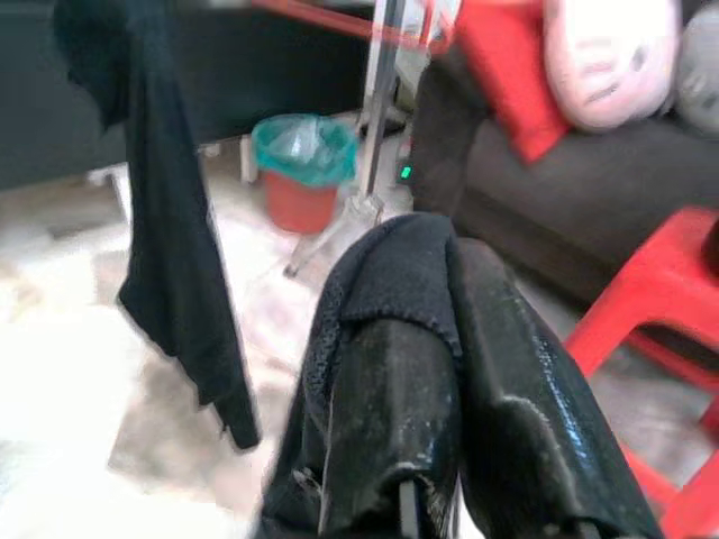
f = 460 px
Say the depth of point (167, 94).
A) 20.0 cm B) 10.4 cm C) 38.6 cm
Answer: C
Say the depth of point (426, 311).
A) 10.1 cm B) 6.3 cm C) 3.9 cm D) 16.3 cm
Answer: B
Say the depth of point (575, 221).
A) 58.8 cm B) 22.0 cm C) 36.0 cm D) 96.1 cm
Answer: D
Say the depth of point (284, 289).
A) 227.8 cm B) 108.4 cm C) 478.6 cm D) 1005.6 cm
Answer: B
